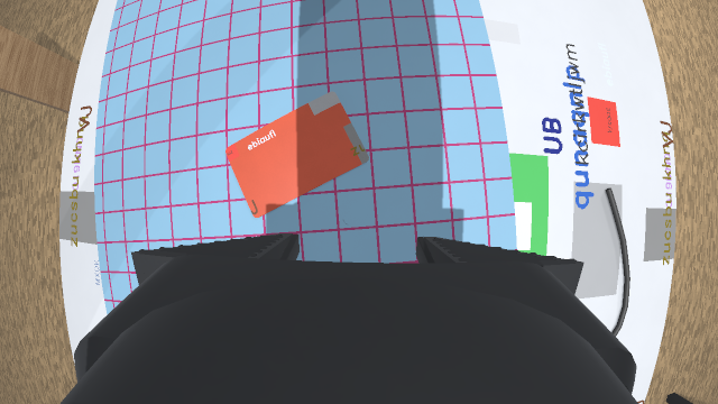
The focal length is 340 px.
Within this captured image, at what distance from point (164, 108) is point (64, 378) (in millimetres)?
1932

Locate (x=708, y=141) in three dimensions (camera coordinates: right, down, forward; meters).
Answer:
(1.766, -0.303, 1.010)

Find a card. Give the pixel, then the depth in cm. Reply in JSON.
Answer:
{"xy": [295, 154], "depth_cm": 21.6}

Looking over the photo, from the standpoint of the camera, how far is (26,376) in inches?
43.84

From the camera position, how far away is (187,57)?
0.22 meters

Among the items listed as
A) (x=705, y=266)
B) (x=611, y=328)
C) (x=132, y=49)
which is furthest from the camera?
(x=705, y=266)

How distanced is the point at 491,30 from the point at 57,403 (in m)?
2.38

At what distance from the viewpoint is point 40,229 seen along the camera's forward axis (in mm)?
1122

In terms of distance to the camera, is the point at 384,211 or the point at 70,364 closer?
the point at 384,211

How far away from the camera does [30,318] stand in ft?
3.66

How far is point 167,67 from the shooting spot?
0.22 m

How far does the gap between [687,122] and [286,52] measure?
1.82 meters

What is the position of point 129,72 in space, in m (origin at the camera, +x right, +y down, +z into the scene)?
(-0.196, -0.111, 0.225)

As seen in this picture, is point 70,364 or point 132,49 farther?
point 70,364

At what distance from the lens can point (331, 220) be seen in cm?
21.5

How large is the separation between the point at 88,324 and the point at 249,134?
0.767 ft

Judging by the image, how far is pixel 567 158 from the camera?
8.26 inches

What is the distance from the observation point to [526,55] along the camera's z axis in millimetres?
213
